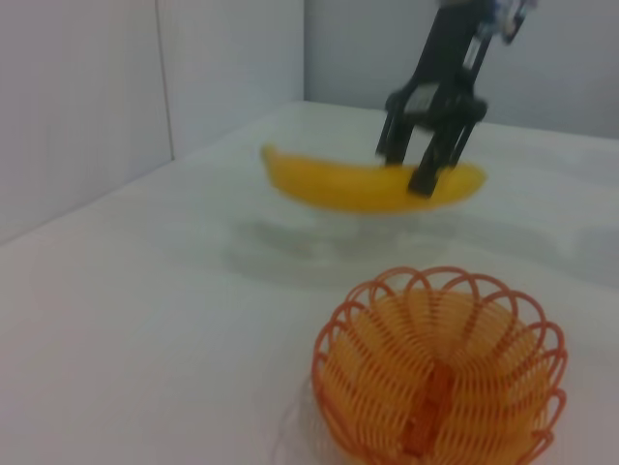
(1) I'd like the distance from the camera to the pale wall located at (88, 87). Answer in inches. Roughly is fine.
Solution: roughly 22 in
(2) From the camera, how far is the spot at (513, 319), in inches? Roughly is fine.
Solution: roughly 15 in
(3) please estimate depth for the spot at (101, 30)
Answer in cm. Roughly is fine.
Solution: roughly 56 cm
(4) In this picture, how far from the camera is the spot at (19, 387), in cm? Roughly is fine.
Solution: roughly 36 cm
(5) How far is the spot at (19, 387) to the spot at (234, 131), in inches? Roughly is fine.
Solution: roughly 21 in
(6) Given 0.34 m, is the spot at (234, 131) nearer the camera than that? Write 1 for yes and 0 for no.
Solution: 0
